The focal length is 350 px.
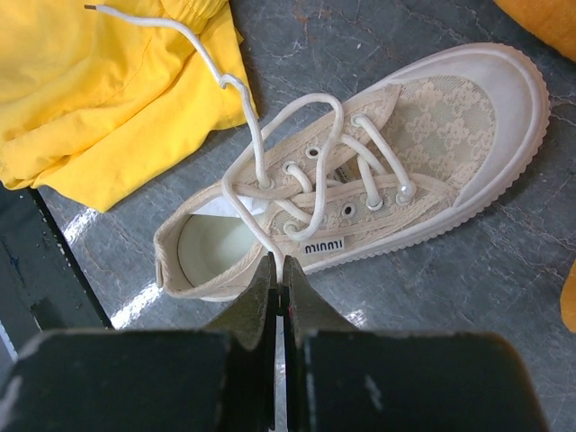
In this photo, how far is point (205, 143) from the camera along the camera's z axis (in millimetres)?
288

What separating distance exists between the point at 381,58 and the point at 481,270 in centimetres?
15.7

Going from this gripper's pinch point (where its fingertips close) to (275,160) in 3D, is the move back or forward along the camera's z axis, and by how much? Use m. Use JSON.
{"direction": "forward", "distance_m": 0.041}

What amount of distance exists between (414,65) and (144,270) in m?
0.264

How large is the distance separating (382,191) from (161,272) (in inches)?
5.17

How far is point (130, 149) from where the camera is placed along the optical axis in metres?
0.288

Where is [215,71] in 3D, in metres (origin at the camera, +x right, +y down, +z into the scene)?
(-0.052, -0.108, 0.259)

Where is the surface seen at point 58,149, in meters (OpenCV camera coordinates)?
(-0.195, -0.057, 0.298)

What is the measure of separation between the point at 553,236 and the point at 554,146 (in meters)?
0.054

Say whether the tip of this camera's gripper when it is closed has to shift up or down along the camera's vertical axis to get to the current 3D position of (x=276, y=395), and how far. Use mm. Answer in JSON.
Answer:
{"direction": "down", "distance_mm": 20}

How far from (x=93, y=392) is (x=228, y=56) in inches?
10.55

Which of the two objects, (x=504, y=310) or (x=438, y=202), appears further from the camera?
(x=504, y=310)

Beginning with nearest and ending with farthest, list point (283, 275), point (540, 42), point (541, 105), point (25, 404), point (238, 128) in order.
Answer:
point (25, 404) → point (283, 275) → point (541, 105) → point (540, 42) → point (238, 128)

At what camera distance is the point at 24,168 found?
30.5 centimetres

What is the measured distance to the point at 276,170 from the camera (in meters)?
0.188

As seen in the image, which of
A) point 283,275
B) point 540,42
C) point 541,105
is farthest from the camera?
point 540,42

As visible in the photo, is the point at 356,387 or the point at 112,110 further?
the point at 112,110

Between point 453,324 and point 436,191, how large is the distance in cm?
9.9

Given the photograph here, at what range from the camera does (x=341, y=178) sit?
0.191 metres

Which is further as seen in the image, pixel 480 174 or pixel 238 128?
pixel 238 128

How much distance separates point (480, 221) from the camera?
0.732 feet

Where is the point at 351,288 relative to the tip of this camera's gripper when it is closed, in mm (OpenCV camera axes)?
(48, 30, 102)

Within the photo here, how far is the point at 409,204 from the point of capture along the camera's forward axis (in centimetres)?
19.1

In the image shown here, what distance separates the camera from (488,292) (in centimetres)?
22.2

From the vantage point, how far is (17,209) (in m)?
0.360

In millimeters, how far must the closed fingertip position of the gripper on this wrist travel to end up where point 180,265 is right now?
84

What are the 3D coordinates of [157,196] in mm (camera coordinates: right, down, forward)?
(-111, -18, 304)
